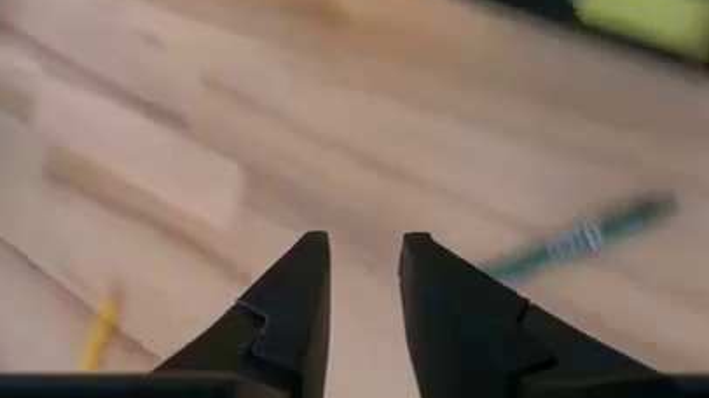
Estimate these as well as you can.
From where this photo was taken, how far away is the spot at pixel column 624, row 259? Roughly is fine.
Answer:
approx. 9 in
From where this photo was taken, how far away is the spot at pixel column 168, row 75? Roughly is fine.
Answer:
approx. 13 in
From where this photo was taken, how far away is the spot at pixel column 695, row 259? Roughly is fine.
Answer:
approx. 9 in
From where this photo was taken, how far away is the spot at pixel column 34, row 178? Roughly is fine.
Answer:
approx. 16 in
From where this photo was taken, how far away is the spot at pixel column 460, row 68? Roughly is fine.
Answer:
approx. 10 in
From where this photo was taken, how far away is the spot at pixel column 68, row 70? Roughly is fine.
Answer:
approx. 15 in
